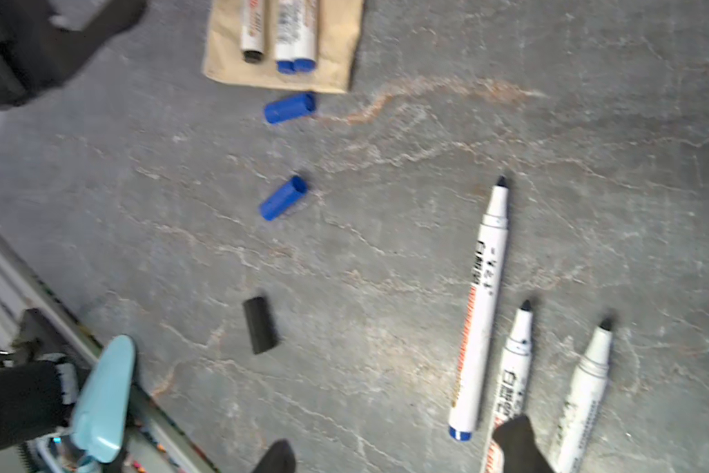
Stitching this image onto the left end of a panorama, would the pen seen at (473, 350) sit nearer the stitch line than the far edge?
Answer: Yes
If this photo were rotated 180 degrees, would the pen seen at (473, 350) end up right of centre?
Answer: No
